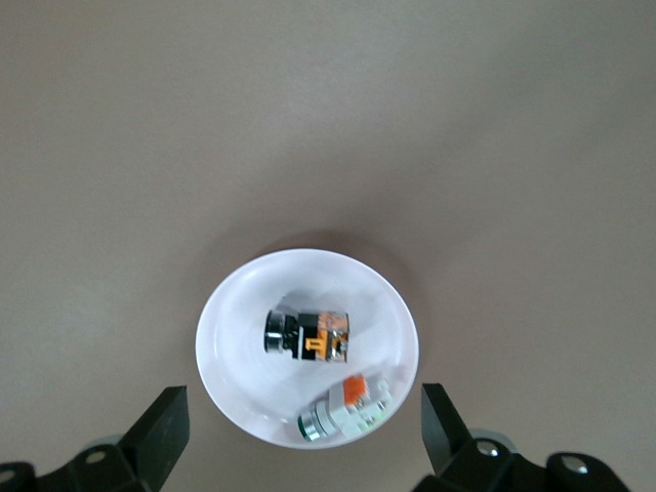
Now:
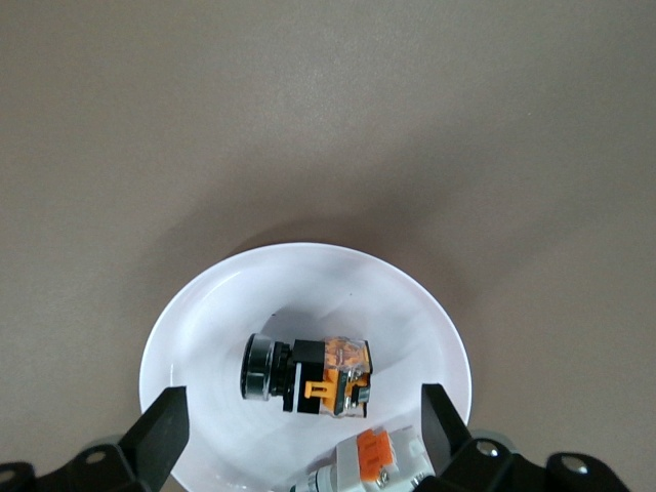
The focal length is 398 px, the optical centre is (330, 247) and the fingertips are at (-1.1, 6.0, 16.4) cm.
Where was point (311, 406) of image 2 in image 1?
[310, 355]
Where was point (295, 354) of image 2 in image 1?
[299, 322]
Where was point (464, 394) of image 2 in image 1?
[414, 349]
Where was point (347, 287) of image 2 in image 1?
[333, 277]
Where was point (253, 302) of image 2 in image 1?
[270, 289]
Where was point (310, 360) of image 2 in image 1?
[308, 325]
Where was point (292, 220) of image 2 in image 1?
[295, 233]
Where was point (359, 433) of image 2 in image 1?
[344, 378]
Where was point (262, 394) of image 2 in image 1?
[278, 348]
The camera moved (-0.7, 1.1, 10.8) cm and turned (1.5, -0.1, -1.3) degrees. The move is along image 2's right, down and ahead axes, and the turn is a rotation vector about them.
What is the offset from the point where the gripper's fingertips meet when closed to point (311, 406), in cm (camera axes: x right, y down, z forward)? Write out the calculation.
In image 1: (310, 355)
Lens distortion: small
Without the rotation = (310, 355) rotated by (-1.5, 0.1, 1.3) degrees = (308, 366)
Shift in y = 366 - 406 = -40 px
Pixels from centre = 366 - 247 = 119 px
Depth = (focal length · move down - pixels from centre · move ahead) / shift = (398 · 1.1 - 119 · 10.8) / (-40) = (437.8 - 1285.2) / (-40) = -847.4 / (-40) = 21.2 cm
Right of the camera = (x - centre x) · depth / focal length = (311 - 330) · 21.2 / 398 = -1.0 cm
Down from the camera = (y - centre y) · depth / focal length = (406 - 247) · 21.2 / 398 = 8.5 cm
Offset = (right, down, depth) - fingertips = (-1.0, 8.5, 21.2) - (-1.1, 6.0, 16.4) = (0.1, 2.5, 4.8) cm
Would the fingertips close on that exact spot? no
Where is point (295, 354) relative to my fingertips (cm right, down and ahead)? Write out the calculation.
In image 1: (299, 322)
Lens distortion: small
Without the rotation = (299, 322) rotated by (-1.5, 0.1, 1.3) degrees = (298, 332)
Shift in y = 332 - 354 = -22 px
Pixels from centre = 332 - 247 = 85 px
Depth = (focal length · move down - pixels from centre · move ahead) / shift = (398 · 1.1 - 85 · 10.8) / (-22) = (437.8 - 918) / (-22) = -480.2 / (-22) = 21.8 cm
Right of the camera = (x - centre x) · depth / focal length = (295 - 330) · 21.8 / 398 = -1.9 cm
Down from the camera = (y - centre y) · depth / focal length = (354 - 247) · 21.8 / 398 = 5.9 cm
Offset = (right, down, depth) - fingertips = (-1.9, 5.9, 21.8) - (-1.1, 6.0, 16.4) = (-0.8, -0.1, 5.4) cm
Would the fingertips close on that exact spot? no
